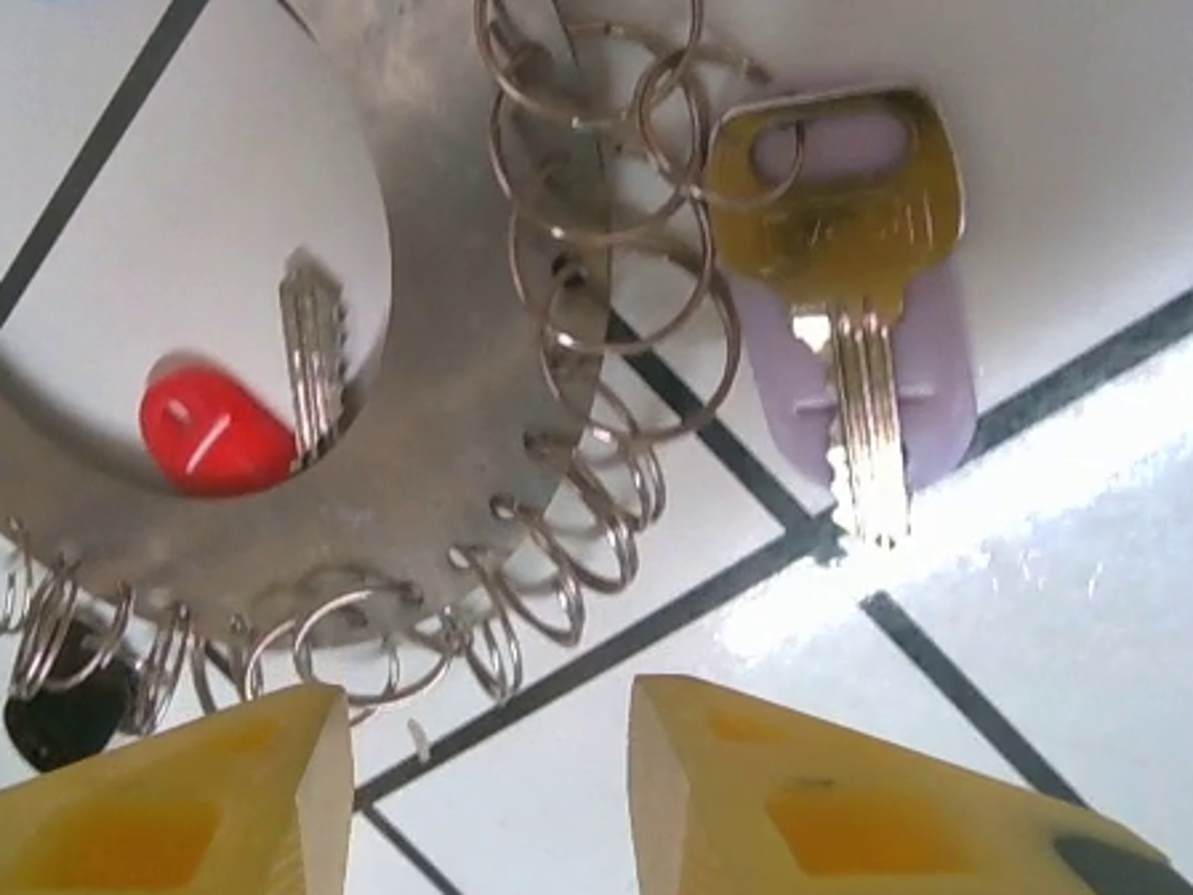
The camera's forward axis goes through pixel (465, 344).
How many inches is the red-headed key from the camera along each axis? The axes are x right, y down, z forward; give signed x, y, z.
(-1.5, 0.5, 6.1)
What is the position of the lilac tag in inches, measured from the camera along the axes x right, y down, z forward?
(2.0, 0.2, 4.4)
